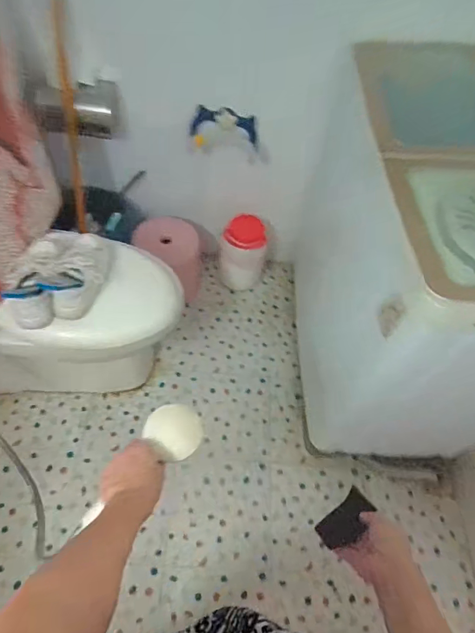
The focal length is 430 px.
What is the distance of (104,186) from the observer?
4.930 ft

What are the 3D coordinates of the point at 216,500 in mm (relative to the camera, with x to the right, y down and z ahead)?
(-65, 560, 1311)

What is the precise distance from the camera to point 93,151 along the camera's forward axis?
1.454m

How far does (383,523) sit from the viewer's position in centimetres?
130.3

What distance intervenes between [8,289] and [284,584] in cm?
105.7

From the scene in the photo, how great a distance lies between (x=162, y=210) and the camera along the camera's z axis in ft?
5.178

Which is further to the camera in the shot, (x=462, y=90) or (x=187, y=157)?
(x=187, y=157)

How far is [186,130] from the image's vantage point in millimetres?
1449

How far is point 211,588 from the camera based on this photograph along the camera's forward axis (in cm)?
116.3

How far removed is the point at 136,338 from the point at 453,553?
43.52 inches

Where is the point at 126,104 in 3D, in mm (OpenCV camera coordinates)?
(-362, -689, 1397)

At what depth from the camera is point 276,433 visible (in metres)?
1.434

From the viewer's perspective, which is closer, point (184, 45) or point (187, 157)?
point (184, 45)

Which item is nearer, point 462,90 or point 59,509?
point 462,90

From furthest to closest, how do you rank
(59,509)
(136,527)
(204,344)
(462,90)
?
(204,344)
(59,509)
(462,90)
(136,527)

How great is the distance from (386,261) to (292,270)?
0.366m

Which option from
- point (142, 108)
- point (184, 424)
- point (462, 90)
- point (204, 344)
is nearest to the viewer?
point (184, 424)

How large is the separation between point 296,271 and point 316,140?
0.477 meters

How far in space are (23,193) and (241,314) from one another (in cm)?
87.8

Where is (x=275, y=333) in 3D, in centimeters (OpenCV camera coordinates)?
(14.5, 6.4, 165.7)

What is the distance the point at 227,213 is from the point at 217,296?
326 millimetres

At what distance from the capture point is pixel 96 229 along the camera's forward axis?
159.3 centimetres

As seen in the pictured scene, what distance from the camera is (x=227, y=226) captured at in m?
1.566
